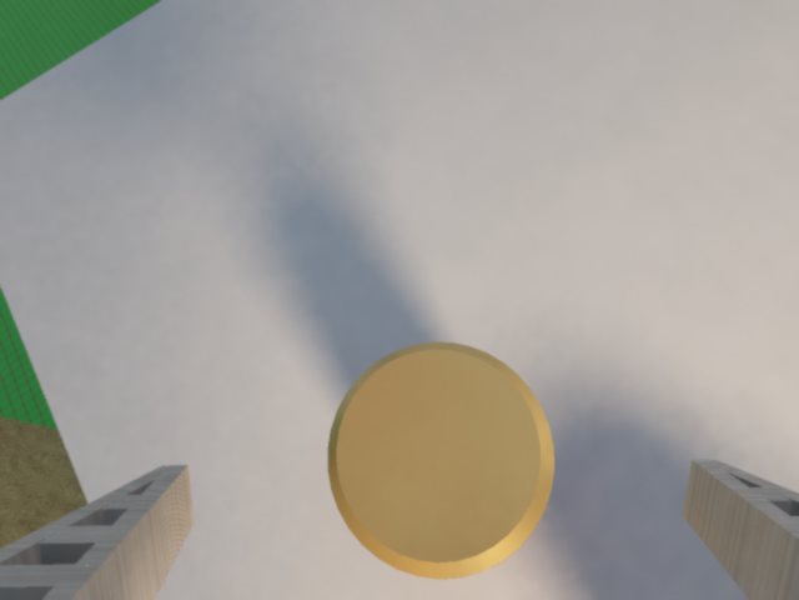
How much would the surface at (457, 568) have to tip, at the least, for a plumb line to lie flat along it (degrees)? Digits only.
46
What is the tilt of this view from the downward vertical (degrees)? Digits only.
27
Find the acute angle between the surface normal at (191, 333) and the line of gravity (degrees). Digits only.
0
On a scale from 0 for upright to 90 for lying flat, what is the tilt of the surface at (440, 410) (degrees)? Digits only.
90
